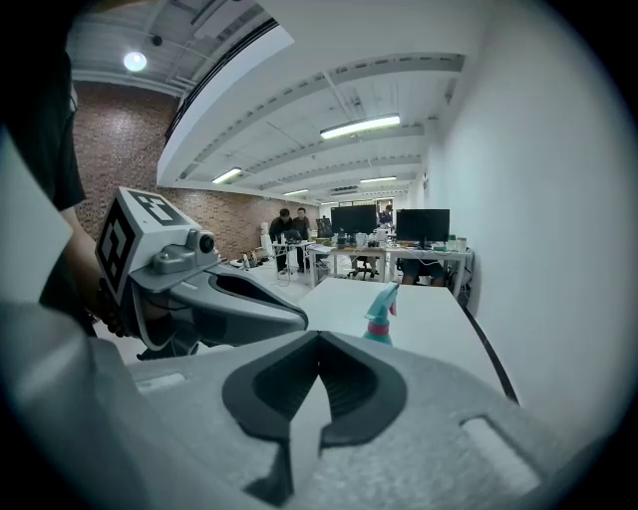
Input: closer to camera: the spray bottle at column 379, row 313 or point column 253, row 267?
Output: the spray bottle at column 379, row 313
